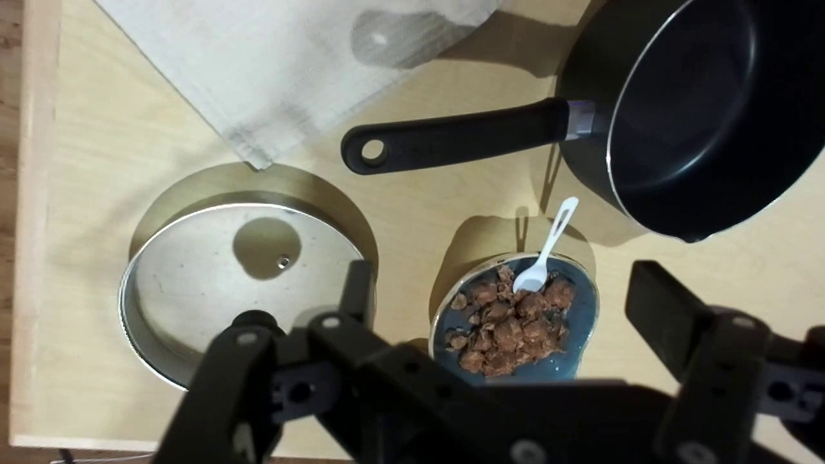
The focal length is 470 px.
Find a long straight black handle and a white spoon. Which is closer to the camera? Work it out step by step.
Long straight black handle: at (468, 137), depth ≈ 32.8 cm
White spoon: at (531, 279), depth ≈ 45.1 cm
Compare the depths: 32.8 < 45.1
Answer: long straight black handle
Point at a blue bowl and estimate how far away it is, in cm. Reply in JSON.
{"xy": [557, 368], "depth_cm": 50.2}
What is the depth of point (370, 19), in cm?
34.0
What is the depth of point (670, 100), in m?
0.42
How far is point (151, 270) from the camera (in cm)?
38.4
